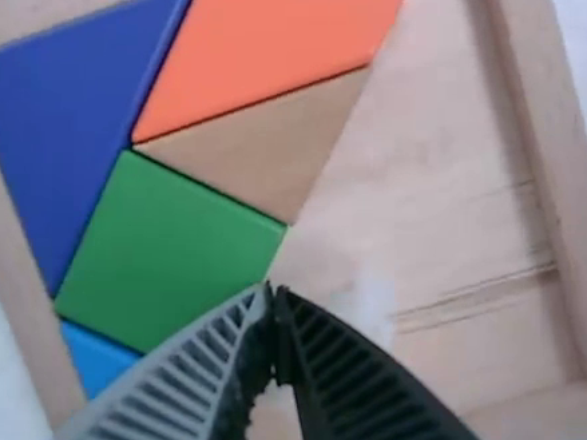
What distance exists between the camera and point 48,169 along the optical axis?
0.111m

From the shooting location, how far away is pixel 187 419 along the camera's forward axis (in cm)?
9.4

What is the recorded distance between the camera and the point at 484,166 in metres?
0.115

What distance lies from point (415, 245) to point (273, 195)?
0.030 meters

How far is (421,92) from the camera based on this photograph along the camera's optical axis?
112mm

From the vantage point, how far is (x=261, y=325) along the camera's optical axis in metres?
0.116

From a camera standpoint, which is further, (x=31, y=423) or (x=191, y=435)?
(x=31, y=423)

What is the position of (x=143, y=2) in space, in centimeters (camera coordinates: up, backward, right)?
(3.8, -10.3, -2.6)

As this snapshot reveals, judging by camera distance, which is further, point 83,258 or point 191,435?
point 83,258

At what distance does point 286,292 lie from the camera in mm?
118

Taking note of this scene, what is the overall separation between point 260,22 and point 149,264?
0.049m

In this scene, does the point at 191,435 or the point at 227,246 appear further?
the point at 227,246

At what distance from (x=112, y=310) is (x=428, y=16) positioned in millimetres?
80

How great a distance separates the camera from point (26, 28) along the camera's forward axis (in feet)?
0.348

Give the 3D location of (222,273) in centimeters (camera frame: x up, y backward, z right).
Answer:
(-1.0, -11.6, -1.3)

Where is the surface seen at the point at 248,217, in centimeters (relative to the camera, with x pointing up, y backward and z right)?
(0.1, -11.3, -0.8)

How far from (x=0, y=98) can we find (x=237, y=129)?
43 millimetres

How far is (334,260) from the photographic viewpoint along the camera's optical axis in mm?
120

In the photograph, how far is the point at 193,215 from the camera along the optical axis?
4.45 inches

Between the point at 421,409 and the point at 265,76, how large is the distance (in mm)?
60
